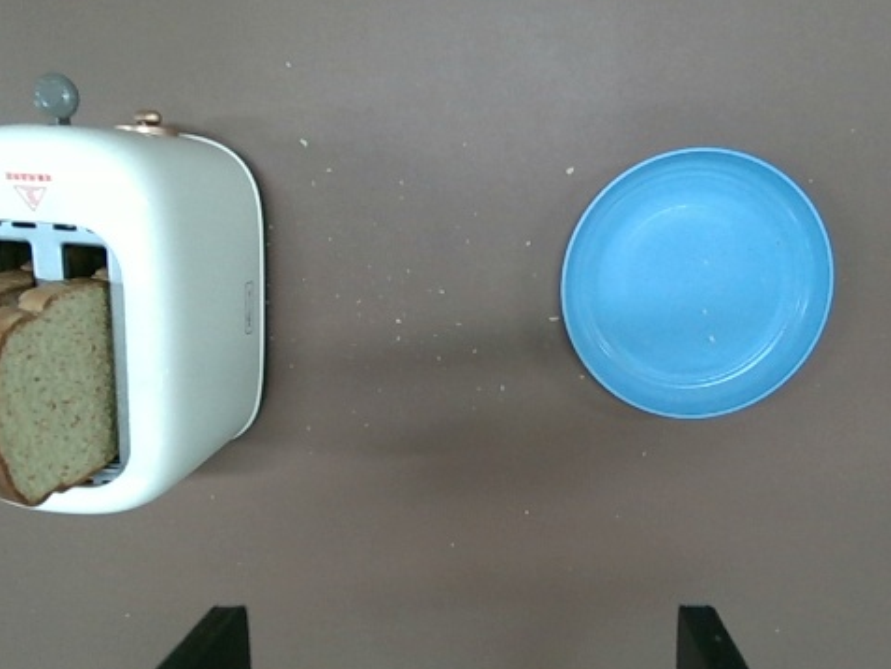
(1) If y coordinates were measured upward from the bottom edge of the photo, which of the toaster @ (146, 202) or the bread slice @ (40, 374) would have the smaller y? Format: JSON
Solution: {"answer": "the bread slice"}
(2) Is the arm less likely to bump nearby things while moving the blue plate @ (699, 262) than while moving the bread slice @ (40, 374)? Format: JSON
Solution: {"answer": "no"}
(3) If a camera held a short fixed distance away must tile images to capture a whole object, which of the bread slice @ (40, 374) or the blue plate @ (699, 262) would need more tiles? Format: JSON
Solution: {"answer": "the blue plate"}
